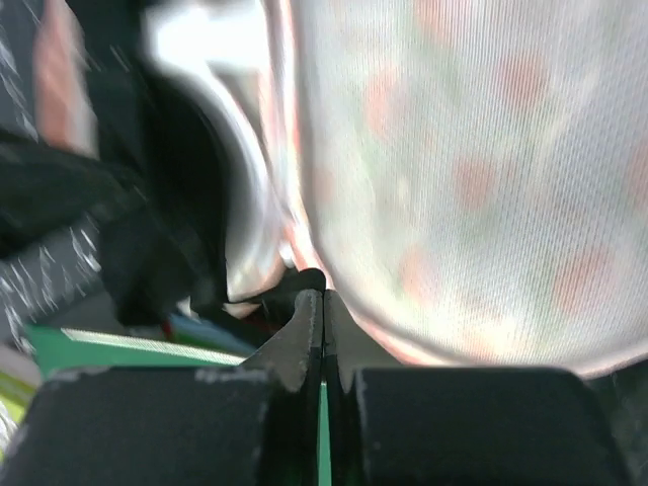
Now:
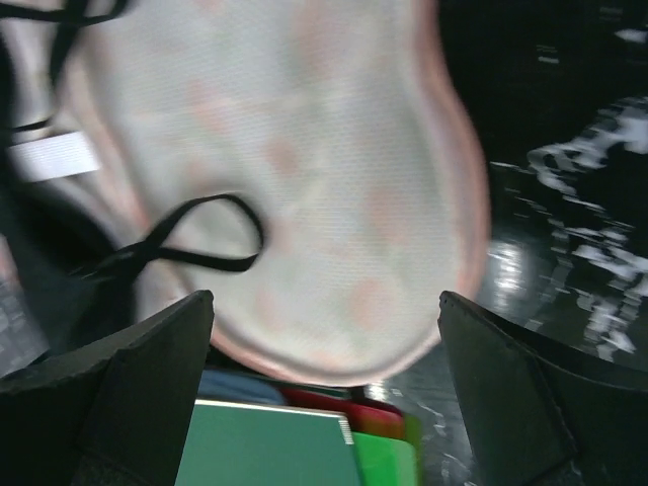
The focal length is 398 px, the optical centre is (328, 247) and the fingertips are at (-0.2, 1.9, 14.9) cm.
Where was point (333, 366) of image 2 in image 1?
[488, 354]
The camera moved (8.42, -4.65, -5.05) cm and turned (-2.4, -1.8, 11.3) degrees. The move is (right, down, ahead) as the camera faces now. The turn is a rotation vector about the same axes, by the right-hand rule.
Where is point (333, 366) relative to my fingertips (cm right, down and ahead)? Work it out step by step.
Same point in image 1: (488, 354)
Lens distortion: small
Without the rotation = (488, 354) rotated by (2.4, 1.8, -11.3) degrees = (518, 303)
Shift in x = 518 - 333 = 185 px
Pixels from centre = 518 - 328 = 190 px
Depth = (focal length × move right - pixels from centre × move ahead) / shift = (398 × 8.42 - 190 × (-5.05)) / 185 = (3351.16 - (-959.5)) / 185 = 4310.66 / 185 = 23.3 cm
Right of the camera = (x - centre x) × depth / focal length = (333 - 328) × 23.3 / 398 = 0.3 cm
Down from the camera = (y - centre y) × depth / focal length = (366 - 247) × 23.3 / 398 = 7.0 cm
From the fingertips = (right, down, depth) - fingertips = (0.3, 7.0, 23.3) - (-0.2, 1.9, 14.9) = (0.5, 5.1, 8.4) cm
Would the fingertips close on that exact spot? no
